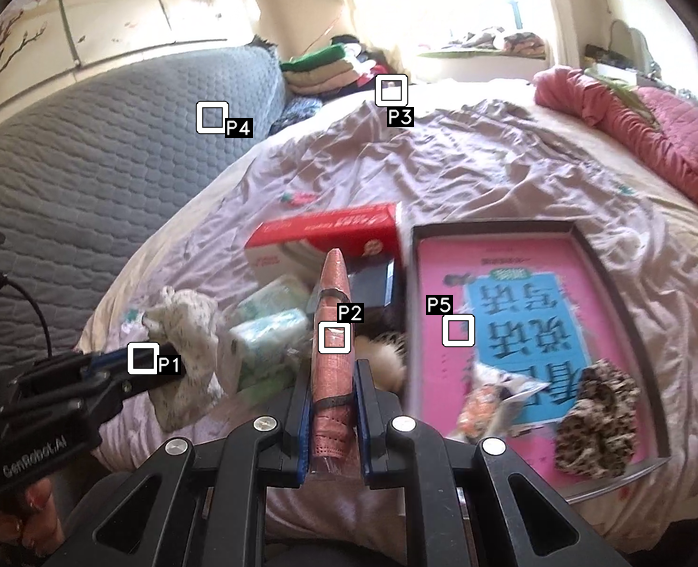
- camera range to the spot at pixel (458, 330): 10.1 inches
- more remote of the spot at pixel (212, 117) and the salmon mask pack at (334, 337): The spot at pixel (212, 117)
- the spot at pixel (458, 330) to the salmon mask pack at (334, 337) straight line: 7.2 inches
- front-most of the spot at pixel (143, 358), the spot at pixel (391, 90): The spot at pixel (143, 358)
